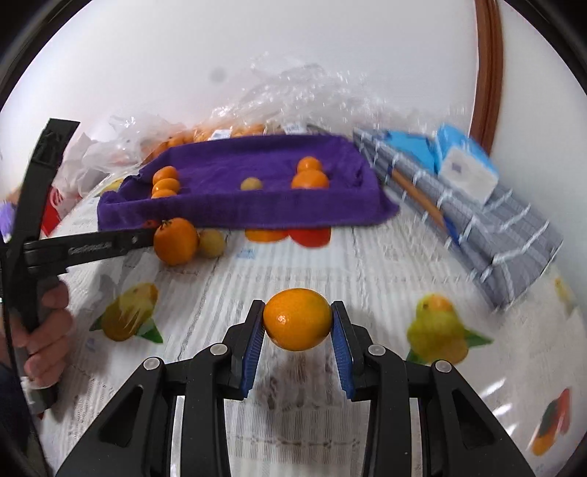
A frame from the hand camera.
range to the spot at pixel (146,286): 17 centimeters
viewer distance to the spot at pixel (210,337): 14 centimeters
the spot at pixel (254,69) depth value: 39 centimeters
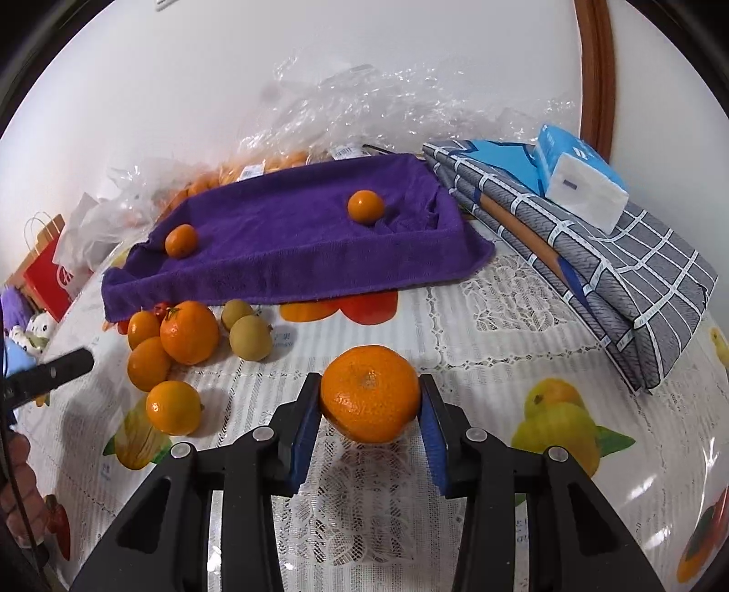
range to the spot at pixel (308,278): 18 centimeters
viewer distance to the spot at pixel (388,204): 26 centimeters
the spot at pixel (270,247) depth value: 24 centimeters
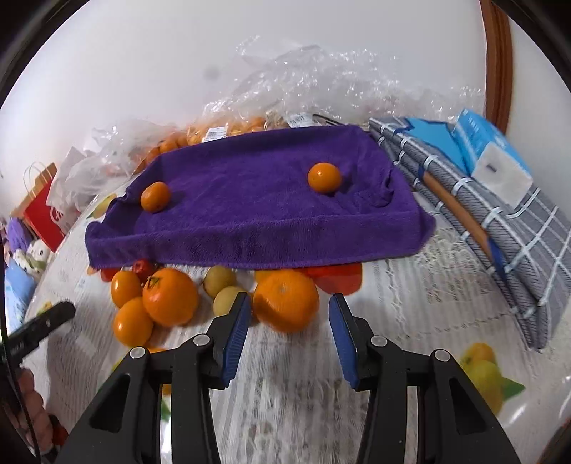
range to the spot at pixel (401,308): 13 centimeters
viewer distance to the spot at pixel (130,159): 30 centimeters
the spot at pixel (158,160) depth value: 30 centimeters
